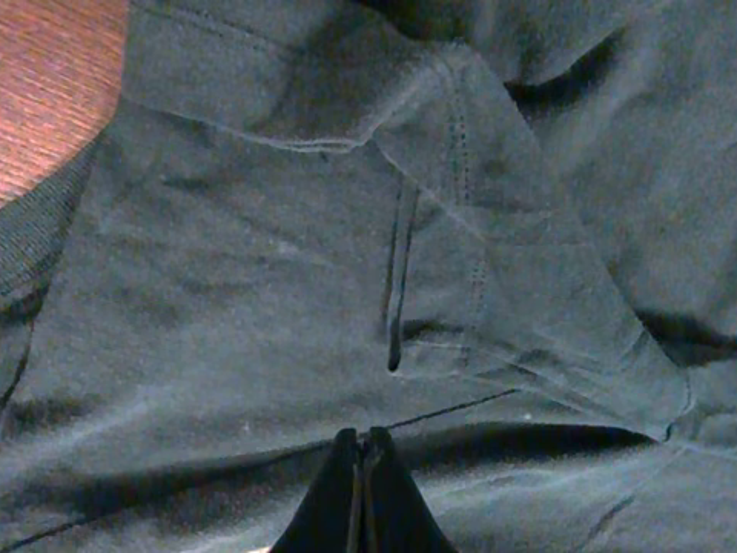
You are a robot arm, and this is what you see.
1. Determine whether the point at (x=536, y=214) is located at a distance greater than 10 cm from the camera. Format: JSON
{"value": true}
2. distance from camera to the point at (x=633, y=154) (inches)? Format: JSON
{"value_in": 6.9}
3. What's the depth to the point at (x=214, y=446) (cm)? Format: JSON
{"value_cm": 16.9}
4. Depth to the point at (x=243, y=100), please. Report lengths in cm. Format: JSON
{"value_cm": 14.4}
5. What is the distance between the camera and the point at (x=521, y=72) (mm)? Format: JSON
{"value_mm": 159}
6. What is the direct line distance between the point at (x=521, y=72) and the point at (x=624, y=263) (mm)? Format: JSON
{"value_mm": 80}
